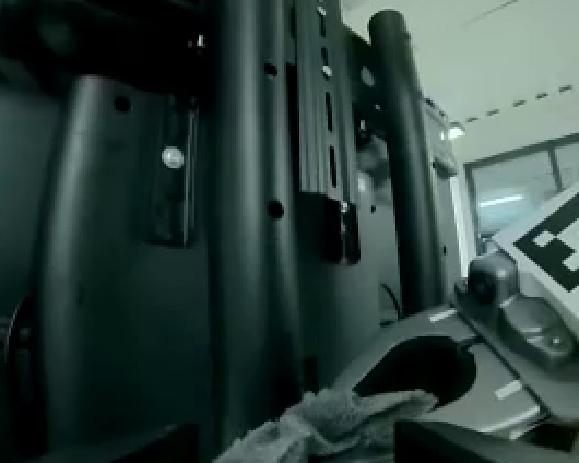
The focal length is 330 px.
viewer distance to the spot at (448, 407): 11.9 cm
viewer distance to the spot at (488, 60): 225.3 cm
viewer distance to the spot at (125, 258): 21.8 cm
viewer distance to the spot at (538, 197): 303.7 cm
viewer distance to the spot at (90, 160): 22.0 cm
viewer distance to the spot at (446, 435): 6.5 cm
